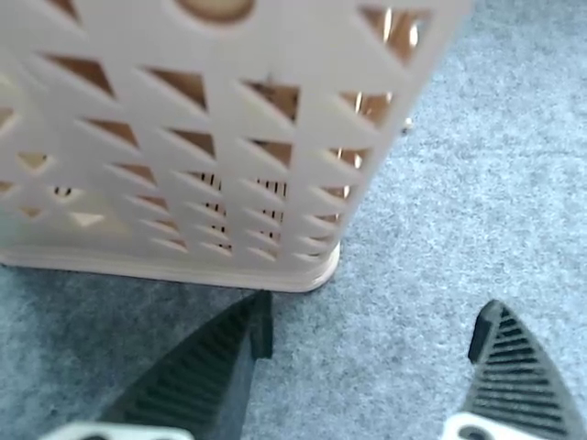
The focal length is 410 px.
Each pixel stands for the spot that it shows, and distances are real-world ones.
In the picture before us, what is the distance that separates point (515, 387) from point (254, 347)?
6.3 centimetres

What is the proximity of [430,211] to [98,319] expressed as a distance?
0.151 metres

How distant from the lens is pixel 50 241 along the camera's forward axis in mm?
156

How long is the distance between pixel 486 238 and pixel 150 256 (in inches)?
5.85

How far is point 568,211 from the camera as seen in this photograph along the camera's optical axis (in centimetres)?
20.4

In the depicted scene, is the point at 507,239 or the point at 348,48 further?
the point at 507,239

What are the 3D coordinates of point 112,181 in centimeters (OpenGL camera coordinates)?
(-4.9, 1.0, -10.8)

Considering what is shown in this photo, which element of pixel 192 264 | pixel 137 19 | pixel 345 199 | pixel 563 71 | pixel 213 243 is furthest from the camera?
pixel 563 71

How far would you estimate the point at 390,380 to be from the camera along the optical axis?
0.537ft

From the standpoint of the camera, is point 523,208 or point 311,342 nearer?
point 311,342

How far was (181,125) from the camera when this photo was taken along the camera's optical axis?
84 mm

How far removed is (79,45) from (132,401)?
0.067 m

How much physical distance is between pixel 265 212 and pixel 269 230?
11mm

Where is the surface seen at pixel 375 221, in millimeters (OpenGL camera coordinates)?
(34, 0, -191)

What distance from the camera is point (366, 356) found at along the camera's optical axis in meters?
0.166

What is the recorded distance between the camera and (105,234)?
0.144 m

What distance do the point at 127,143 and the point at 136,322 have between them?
0.313 feet

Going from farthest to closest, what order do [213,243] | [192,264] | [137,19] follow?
[192,264], [213,243], [137,19]

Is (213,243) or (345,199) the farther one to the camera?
(213,243)

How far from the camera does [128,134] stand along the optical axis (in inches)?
3.65

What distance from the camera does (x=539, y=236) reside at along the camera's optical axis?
19.7 centimetres

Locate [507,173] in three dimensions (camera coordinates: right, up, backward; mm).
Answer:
(104, 24, -210)

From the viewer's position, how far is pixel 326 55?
0.214ft
